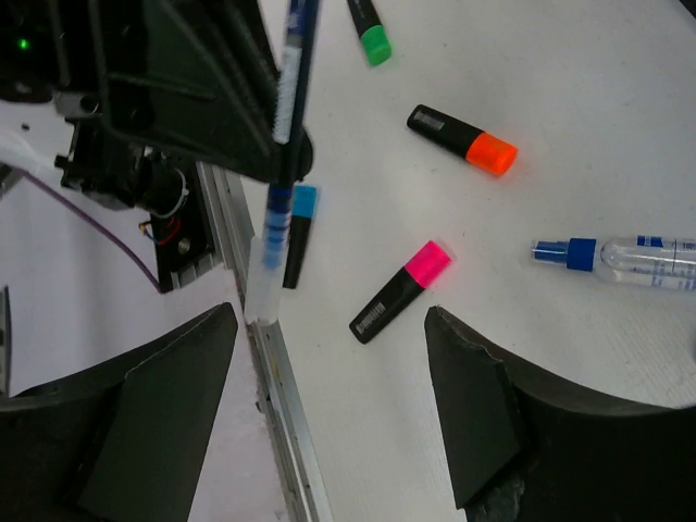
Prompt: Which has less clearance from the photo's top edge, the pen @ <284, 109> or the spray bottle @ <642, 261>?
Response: the pen

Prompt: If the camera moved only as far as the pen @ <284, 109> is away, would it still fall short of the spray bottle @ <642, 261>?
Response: yes

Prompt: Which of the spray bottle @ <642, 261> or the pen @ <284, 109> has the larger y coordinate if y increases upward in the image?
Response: the pen

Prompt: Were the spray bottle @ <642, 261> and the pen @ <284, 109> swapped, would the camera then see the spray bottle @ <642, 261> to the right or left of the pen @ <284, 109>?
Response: left

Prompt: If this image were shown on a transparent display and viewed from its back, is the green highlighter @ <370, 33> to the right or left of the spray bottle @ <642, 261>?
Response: right

